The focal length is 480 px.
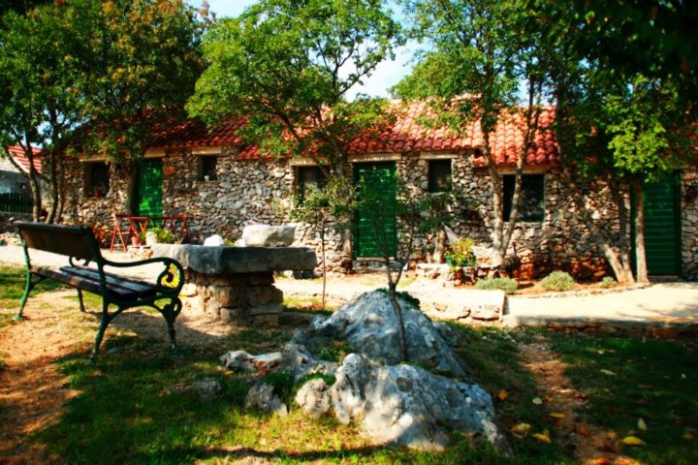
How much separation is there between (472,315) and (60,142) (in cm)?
1342

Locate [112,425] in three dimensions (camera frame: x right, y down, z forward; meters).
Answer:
(-1.33, 1.09, 2.72)

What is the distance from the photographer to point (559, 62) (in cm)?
963

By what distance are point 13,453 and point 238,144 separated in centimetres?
1220

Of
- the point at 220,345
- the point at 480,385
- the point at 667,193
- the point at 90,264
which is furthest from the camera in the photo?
the point at 667,193

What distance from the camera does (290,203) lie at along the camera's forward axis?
529 inches

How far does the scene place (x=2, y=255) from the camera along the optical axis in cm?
1107

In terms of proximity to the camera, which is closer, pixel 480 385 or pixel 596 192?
pixel 480 385

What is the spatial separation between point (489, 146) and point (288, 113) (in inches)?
192

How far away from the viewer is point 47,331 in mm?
4566

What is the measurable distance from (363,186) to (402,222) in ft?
22.5

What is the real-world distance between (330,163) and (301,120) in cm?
135

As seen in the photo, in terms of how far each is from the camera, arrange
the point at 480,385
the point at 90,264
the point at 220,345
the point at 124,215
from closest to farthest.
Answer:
the point at 480,385, the point at 220,345, the point at 90,264, the point at 124,215

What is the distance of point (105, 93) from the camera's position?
45.2 ft

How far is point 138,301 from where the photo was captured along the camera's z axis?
3994 millimetres

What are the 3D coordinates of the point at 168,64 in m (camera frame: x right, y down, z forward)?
(-5.26, -4.90, 14.08)

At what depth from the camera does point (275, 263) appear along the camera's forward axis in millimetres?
5102

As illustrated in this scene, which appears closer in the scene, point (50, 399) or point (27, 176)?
point (50, 399)

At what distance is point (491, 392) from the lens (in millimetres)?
3631

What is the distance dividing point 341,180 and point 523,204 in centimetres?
713

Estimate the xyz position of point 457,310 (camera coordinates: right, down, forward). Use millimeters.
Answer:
(1542, 1113, 6898)

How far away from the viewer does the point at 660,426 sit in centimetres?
311

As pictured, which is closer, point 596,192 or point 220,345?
point 220,345
